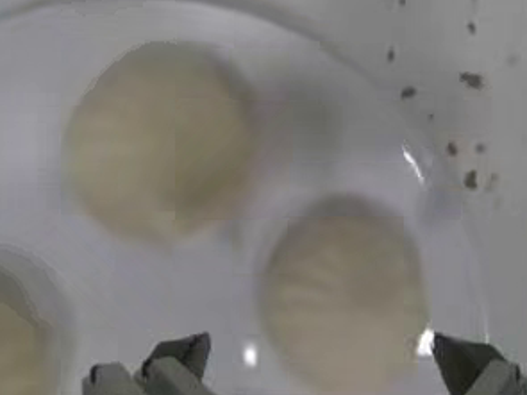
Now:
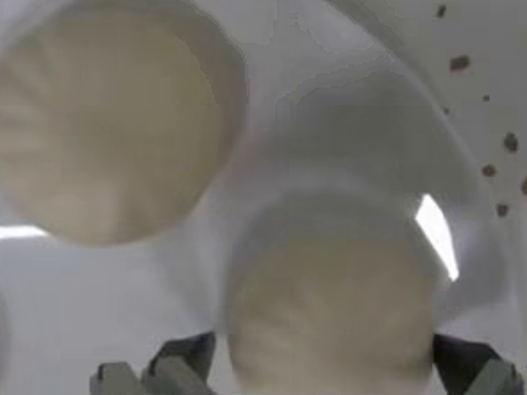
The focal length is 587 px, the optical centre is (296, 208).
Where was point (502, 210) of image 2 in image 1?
[456, 205]
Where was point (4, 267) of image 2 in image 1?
[68, 273]
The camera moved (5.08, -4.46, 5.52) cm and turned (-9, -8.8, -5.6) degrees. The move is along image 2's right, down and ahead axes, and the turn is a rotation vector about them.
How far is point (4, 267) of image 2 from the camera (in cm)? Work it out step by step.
Same point in image 1: (68, 273)
Lens distortion: small
Without the rotation = (68, 273) rotated by (9, 8.8, 5.6) degrees = (167, 162)
Shift in x = 167 - 4 = 163 px
Pixels from centre = 167 - 296 = -129 px
Depth = (focal length · move right - pixels from centre · move ahead) / shift = (587 · 5.08 - (-129) · 5.52) / 163 = (2981.96 - (-712.08)) / 163 = 3694.04 / 163 = 22.7 cm
